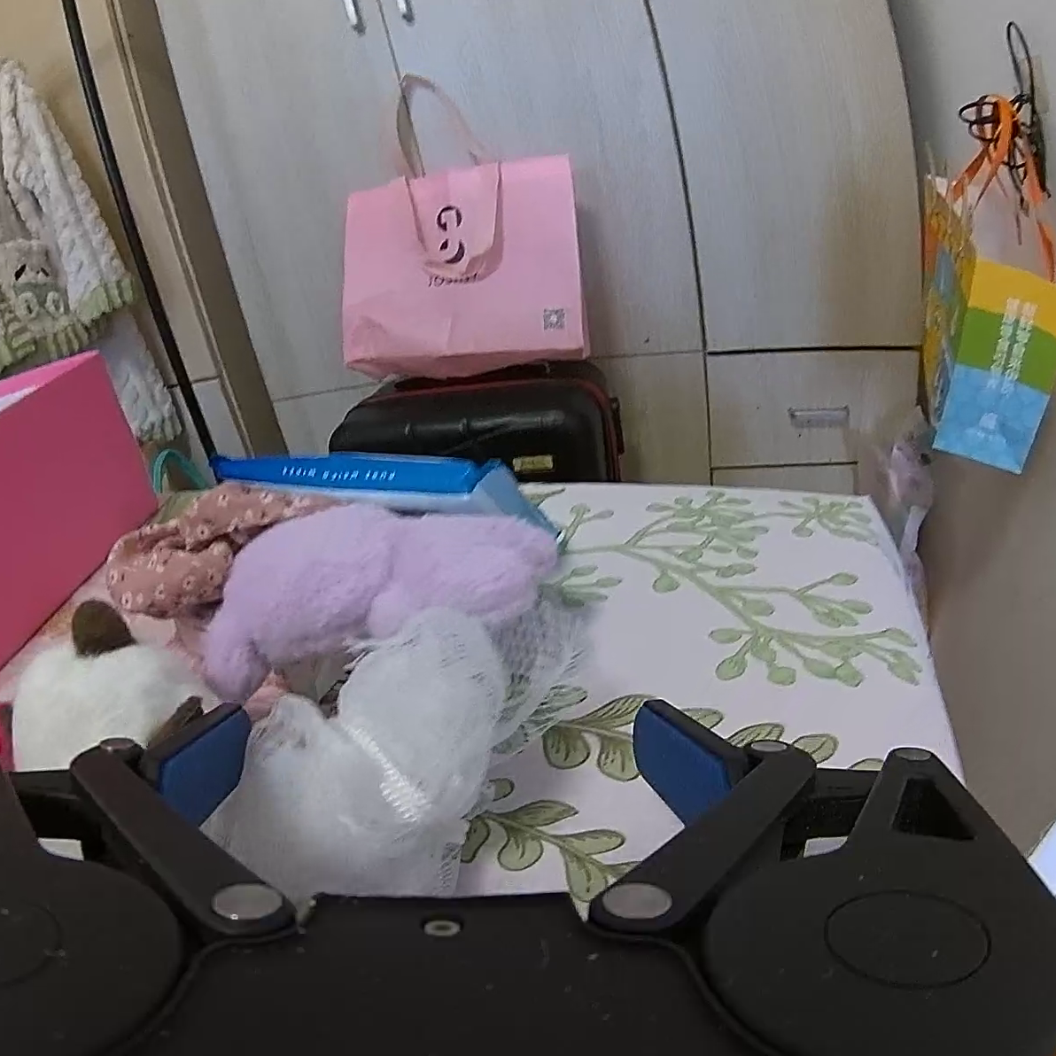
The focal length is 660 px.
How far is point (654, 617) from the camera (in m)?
0.22
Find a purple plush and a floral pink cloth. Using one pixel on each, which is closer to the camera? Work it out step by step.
Purple plush: at (359, 581), depth ≈ 17.9 cm
Floral pink cloth: at (173, 555), depth ≈ 22.3 cm
Depths: 17.9 < 22.3
Closer to the camera: purple plush
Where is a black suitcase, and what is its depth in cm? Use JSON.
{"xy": [483, 422], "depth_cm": 76.4}
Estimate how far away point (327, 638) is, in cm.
17.6
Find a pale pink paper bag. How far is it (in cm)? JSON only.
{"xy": [461, 262], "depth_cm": 75.0}
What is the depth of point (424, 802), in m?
0.11
